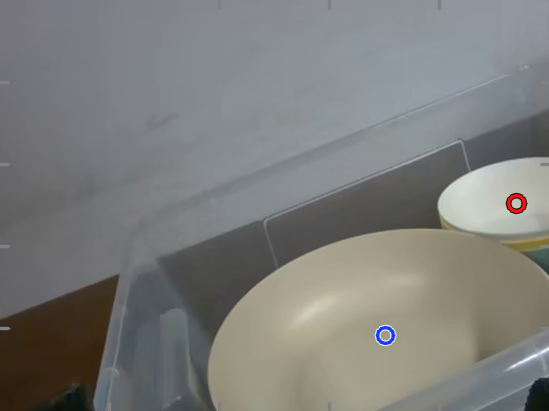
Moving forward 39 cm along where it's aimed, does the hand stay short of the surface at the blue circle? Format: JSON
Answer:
{"value": false}
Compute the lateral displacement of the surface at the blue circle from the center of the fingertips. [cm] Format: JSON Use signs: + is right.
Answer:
{"right_cm": 4.9}
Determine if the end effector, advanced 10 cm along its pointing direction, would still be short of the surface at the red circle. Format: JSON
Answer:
{"value": true}
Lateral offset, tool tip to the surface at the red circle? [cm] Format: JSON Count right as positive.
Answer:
{"right_cm": 17.7}
